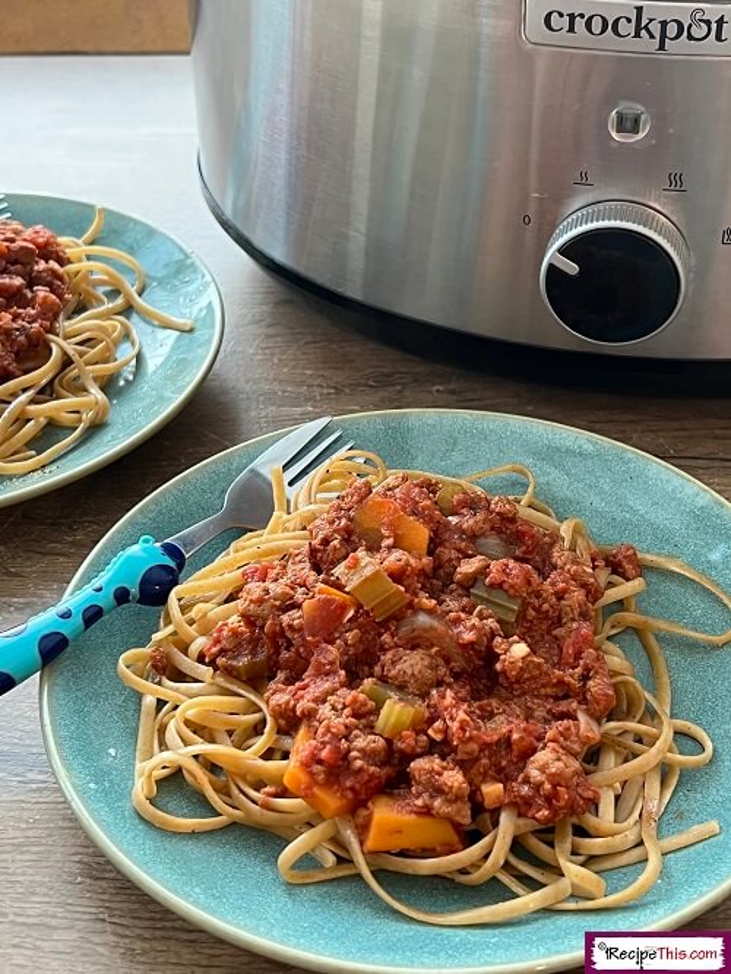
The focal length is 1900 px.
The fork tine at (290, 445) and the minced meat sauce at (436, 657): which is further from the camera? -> the fork tine
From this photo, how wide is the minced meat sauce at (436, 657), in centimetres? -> 11.6 centimetres
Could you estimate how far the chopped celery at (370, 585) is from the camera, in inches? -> 22.7 inches
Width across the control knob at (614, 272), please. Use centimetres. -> 5.3 centimetres
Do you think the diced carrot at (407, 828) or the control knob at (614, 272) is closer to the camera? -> the diced carrot
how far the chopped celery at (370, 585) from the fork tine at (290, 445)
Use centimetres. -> 11.0 centimetres
